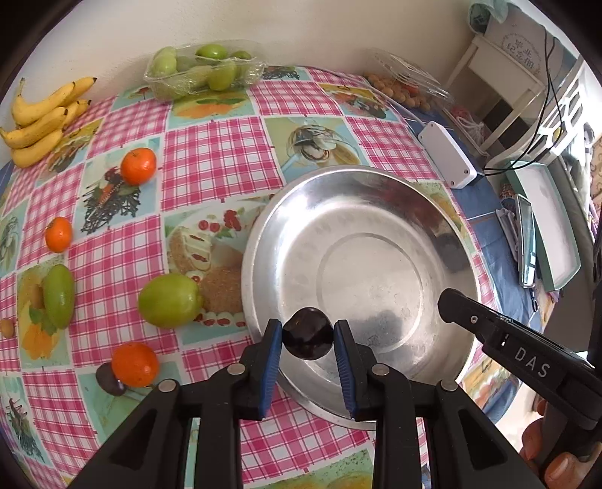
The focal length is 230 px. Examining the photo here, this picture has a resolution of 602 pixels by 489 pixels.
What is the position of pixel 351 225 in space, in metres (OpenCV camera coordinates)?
(0.046, -0.039, 0.222)

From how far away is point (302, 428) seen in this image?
15.1 cm

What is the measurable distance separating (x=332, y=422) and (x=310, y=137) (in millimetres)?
294

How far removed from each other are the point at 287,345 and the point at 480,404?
275 millimetres

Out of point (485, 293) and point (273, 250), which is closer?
point (273, 250)

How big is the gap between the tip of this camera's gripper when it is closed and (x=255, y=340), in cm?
3.4

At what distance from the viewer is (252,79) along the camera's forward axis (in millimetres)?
258

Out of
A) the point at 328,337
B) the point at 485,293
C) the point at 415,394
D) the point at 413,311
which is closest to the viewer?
the point at 415,394

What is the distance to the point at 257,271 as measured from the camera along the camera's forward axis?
158 mm

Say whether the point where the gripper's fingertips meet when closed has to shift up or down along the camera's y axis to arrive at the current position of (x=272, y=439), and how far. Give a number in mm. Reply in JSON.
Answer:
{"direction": "down", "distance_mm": 102}

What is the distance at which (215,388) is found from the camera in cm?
6.3

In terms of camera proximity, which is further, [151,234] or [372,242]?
[372,242]

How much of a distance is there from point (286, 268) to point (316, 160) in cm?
13.7

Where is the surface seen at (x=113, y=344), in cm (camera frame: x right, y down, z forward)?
(-16.2, 6.7, 13.6)

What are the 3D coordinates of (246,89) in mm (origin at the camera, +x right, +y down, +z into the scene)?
(-91, -271, 272)

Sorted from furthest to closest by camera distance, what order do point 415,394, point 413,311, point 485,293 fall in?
point 485,293 > point 413,311 > point 415,394

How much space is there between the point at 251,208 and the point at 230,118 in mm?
146

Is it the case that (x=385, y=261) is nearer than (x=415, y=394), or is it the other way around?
(x=415, y=394)

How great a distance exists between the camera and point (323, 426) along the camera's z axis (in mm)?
155

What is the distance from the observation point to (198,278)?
175mm

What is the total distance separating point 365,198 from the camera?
0.228m

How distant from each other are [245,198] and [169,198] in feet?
0.255

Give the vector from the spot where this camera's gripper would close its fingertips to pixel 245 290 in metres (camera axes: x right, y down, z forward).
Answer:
(-0.039, -0.018, 0.017)

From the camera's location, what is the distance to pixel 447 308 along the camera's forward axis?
0.148m

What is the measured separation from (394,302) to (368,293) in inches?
1.14

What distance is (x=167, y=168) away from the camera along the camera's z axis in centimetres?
20.0

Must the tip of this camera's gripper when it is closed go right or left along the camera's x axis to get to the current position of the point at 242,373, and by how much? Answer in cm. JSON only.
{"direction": "left", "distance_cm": 2.2}
